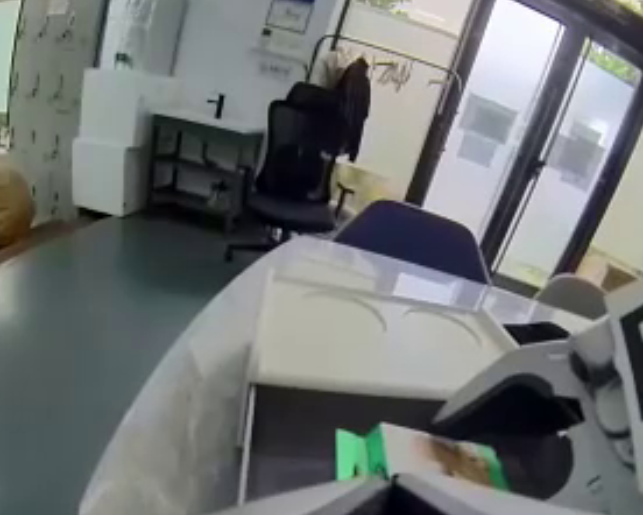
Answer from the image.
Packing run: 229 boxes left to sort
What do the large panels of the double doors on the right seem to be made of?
Frosted glass
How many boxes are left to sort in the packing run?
229 boxes
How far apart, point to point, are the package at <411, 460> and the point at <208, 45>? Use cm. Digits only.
297
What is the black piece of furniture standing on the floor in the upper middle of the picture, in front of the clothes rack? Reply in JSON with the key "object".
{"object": "office chair"}
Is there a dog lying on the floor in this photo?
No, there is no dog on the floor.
